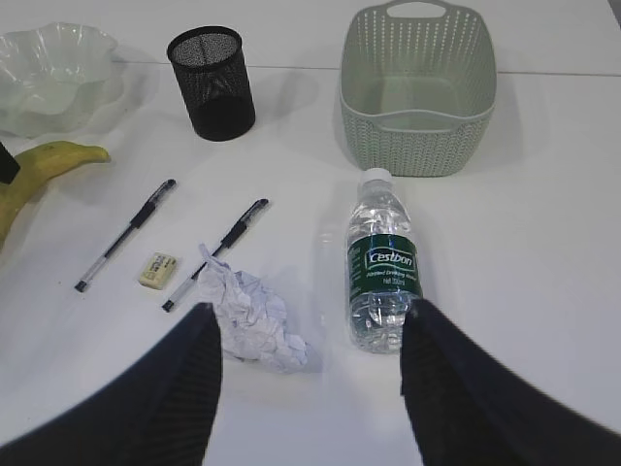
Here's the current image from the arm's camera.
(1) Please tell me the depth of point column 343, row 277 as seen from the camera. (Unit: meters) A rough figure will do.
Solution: 0.44 meters
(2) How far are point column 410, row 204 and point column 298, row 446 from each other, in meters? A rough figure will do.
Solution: 0.26 meters
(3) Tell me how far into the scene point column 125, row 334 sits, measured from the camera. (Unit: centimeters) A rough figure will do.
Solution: 43 centimeters
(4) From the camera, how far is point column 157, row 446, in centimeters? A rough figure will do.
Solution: 7 centimeters
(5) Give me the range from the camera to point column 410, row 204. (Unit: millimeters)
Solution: 496 millimeters
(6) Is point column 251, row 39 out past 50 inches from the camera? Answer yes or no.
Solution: No
